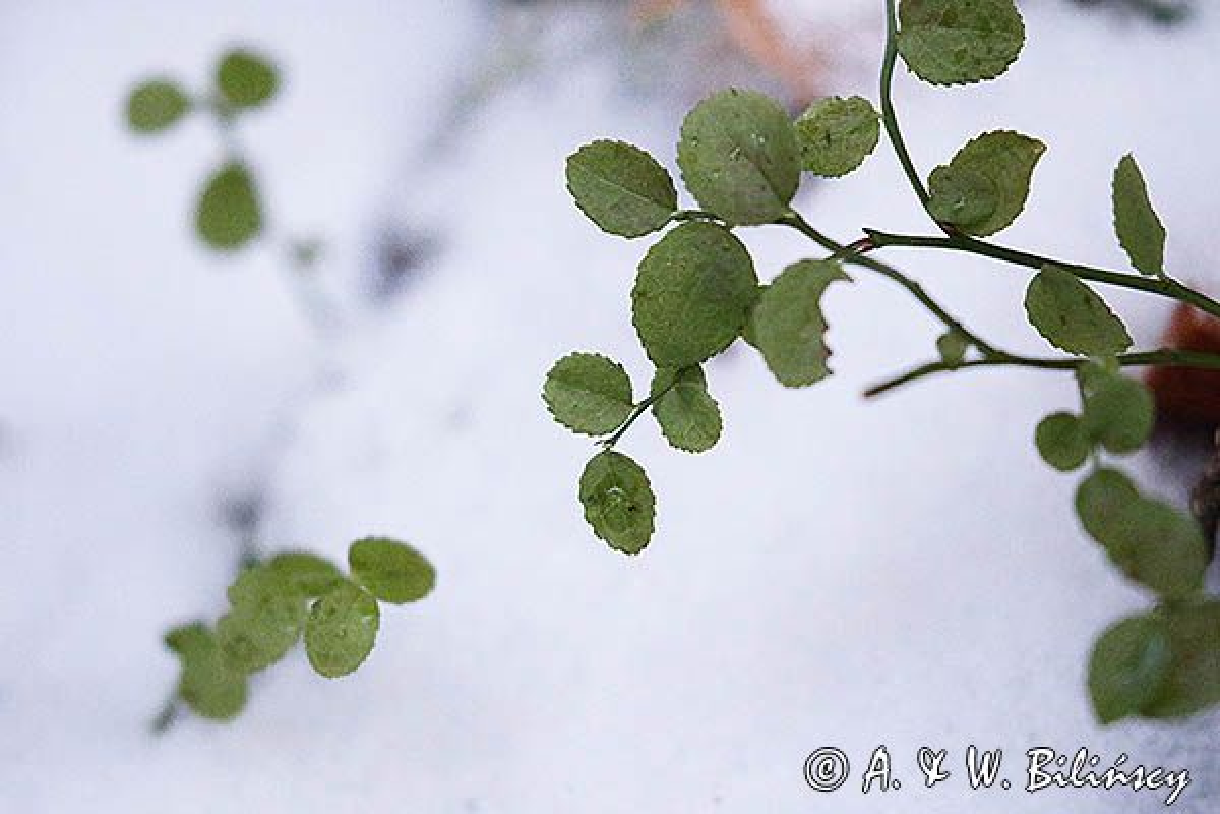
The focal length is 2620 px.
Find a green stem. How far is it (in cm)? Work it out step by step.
Pixel: (889, 275)
Edge pixels: (787, 214), (1003, 355)
Apparent span = √((1003 - 787)² + (355 - 214)²) = 258 px
Real span ≈ 2.8 cm
Depth = focal length × real span / apparent span = 2620 × 2.8 / 258 = 28.4 cm
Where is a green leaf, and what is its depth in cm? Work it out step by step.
Pixel: (692, 294)
Edge pixels: (661, 367), (720, 226)
Apparent span = √((720 - 661)² + (367 - 226)²) = 153 px
Real span ≈ 1.7 cm
Depth = focal length × real span / apparent span = 2620 × 1.7 / 153 = 29.1 cm
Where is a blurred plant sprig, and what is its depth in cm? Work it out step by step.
Pixel: (291, 619)
Edge pixels: (153, 723), (421, 554)
Apparent span = √((421 - 153)² + (723 - 554)²) = 317 px
Real span ≈ 4.3 cm
Depth = focal length × real span / apparent span = 2620 × 4.3 / 317 = 35.5 cm
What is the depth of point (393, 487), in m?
0.40
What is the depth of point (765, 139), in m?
0.28
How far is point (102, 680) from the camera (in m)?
0.39
